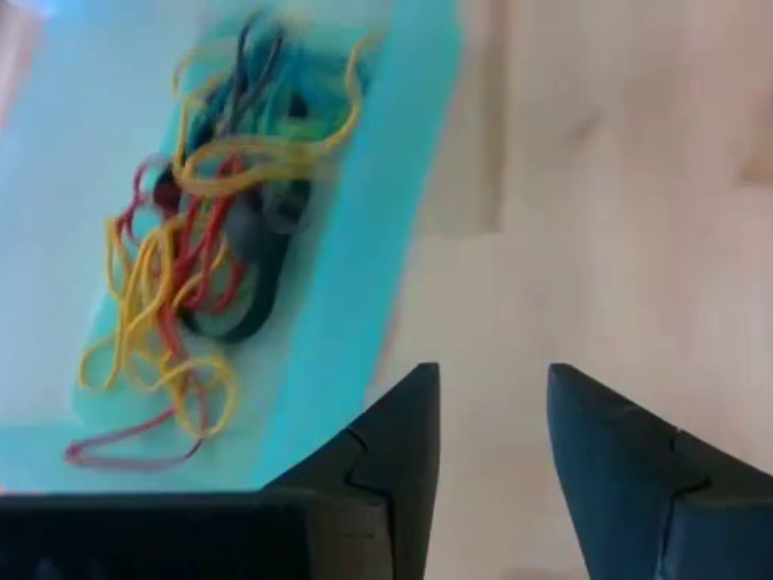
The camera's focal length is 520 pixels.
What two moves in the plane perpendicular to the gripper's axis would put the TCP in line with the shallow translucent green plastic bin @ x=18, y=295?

left by 25.9 cm, then down by 4.7 cm

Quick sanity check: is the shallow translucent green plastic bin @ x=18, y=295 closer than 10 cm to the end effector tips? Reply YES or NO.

NO

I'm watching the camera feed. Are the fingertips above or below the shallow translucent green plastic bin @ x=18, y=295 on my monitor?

below

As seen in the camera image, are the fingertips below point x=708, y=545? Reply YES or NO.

NO

